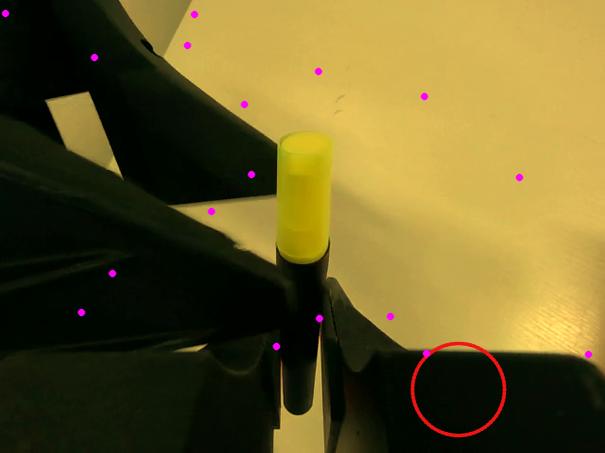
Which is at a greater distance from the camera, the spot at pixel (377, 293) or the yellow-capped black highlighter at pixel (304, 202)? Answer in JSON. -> {"result": "spot at pixel (377, 293)"}
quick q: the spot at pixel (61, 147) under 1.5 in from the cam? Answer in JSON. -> {"result": false}
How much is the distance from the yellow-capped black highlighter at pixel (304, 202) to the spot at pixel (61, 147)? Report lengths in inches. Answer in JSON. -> {"result_in": 2.1}
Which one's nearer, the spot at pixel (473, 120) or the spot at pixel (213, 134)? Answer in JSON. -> {"result": "spot at pixel (213, 134)"}
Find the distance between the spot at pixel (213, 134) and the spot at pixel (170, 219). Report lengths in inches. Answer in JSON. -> {"result_in": 3.5}
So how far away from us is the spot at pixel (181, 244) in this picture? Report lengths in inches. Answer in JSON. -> {"result_in": 2.6}
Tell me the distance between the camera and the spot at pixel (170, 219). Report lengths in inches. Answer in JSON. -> {"result_in": 2.7}
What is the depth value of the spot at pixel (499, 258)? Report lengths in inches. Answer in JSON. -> {"result_in": 12.9}
